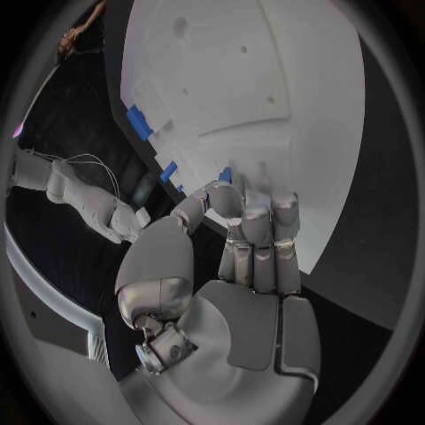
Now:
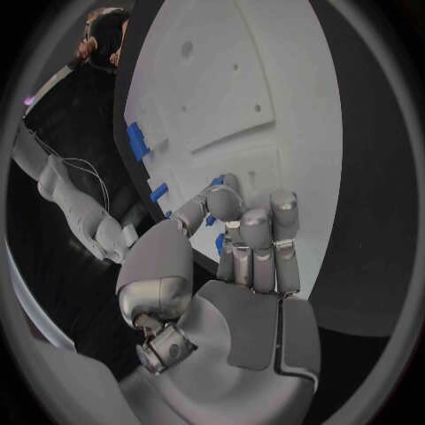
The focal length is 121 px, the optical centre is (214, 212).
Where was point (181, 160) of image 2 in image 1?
[188, 141]
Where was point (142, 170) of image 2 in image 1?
[148, 148]
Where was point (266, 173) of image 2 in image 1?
[278, 165]
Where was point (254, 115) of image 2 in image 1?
[267, 106]
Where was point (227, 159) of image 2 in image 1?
[237, 146]
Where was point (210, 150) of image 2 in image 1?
[218, 134]
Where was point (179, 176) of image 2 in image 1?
[187, 155]
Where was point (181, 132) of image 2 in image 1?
[186, 115]
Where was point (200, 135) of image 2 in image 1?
[207, 120]
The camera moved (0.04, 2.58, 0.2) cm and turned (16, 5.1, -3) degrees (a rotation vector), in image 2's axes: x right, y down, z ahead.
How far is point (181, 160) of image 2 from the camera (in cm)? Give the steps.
Same point in image 1: (188, 141)
Lens distortion: too large to triangulate
Depth by eye ≈ 18.1 cm
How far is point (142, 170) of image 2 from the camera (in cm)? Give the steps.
Same point in image 1: (148, 148)
Lens distortion: too large to triangulate
Depth by eye ≈ 36.3 cm
